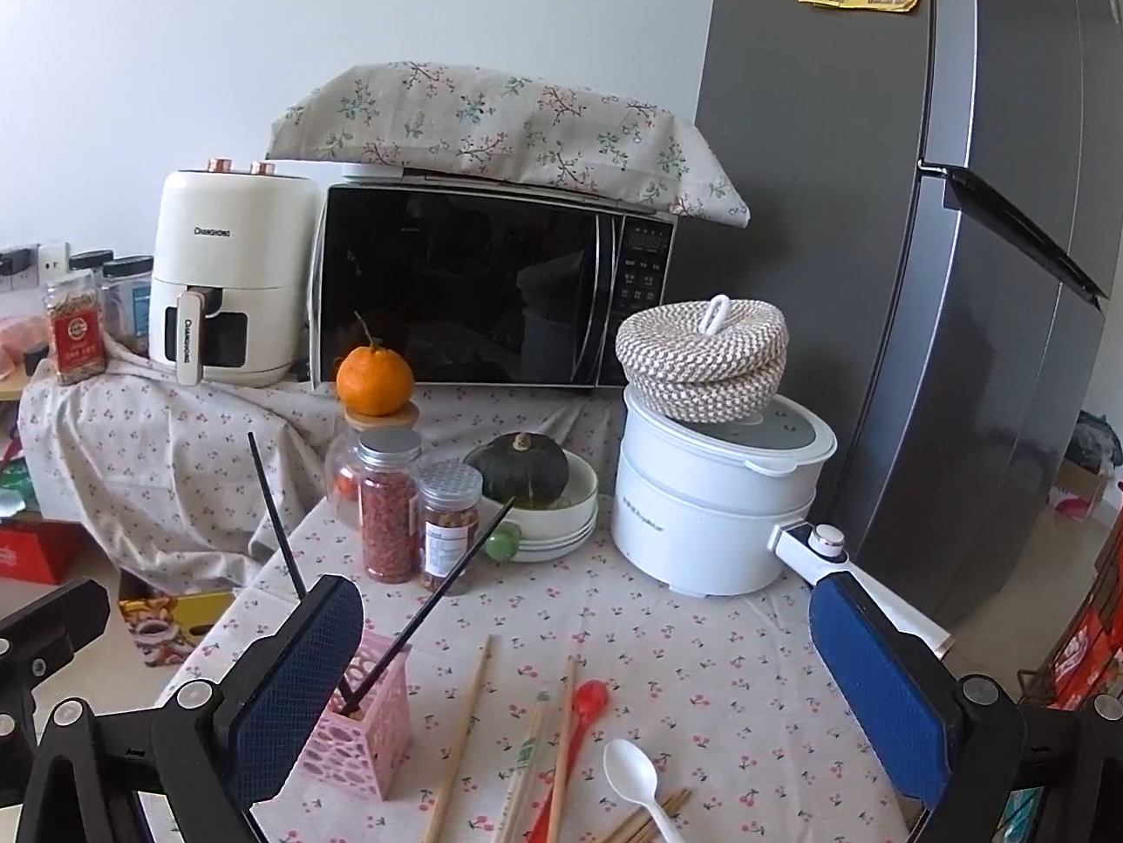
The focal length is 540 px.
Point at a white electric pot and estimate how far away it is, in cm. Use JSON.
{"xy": [704, 497], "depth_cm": 49.1}
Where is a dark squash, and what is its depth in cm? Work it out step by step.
Position in the image: (524, 466)
Endpoints: (517, 433), (517, 505)
Size in pixels = 505 - 433 = 72 px
Actual size ~ 7.8 cm
Depth = focal length * actual size / size in pixels = 540 * 7.8 / 72 = 58.5 cm
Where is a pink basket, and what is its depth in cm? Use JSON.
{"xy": [355, 754], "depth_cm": 25.5}
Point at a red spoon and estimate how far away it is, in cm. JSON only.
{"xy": [592, 698], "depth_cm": 40.2}
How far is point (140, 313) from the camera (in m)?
0.577
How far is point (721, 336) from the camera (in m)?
0.498
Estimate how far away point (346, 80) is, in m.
0.449
